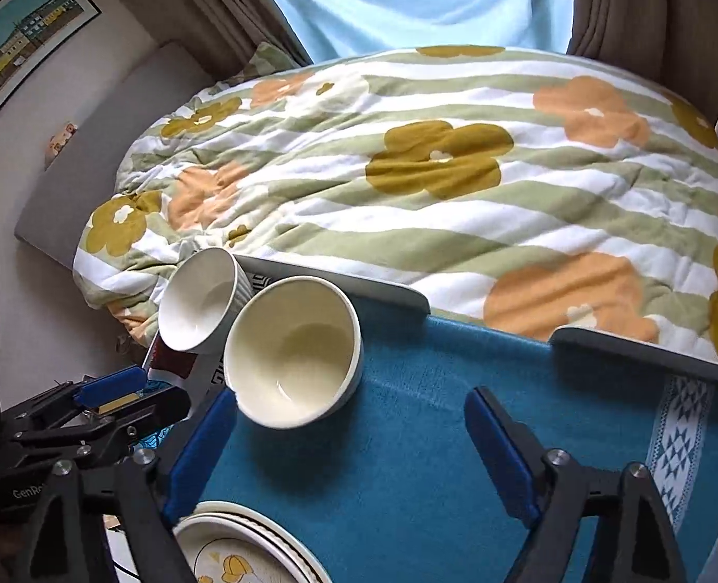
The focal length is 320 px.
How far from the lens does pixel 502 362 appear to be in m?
0.212

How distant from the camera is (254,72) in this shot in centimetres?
109.6

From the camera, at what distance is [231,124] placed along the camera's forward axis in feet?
2.657

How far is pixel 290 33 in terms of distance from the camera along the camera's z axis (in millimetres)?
999

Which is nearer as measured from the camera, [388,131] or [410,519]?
[410,519]

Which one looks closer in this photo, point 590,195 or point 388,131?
point 590,195

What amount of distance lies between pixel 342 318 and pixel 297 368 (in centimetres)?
6.5

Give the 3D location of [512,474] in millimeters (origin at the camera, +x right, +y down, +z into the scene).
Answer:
(45, 52, 73)

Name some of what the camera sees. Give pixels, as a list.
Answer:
- counter [661, 353]

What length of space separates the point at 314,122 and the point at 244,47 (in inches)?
31.77

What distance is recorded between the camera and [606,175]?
416mm

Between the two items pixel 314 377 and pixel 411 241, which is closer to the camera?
pixel 314 377

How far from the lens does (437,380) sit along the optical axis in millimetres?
226

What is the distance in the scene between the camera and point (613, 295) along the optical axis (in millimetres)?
342

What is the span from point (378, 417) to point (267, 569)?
6.11 inches

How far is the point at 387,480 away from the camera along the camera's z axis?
0.667 feet

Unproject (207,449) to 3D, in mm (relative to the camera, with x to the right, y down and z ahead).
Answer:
(-50, 51, 87)

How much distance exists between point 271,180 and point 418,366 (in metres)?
0.583
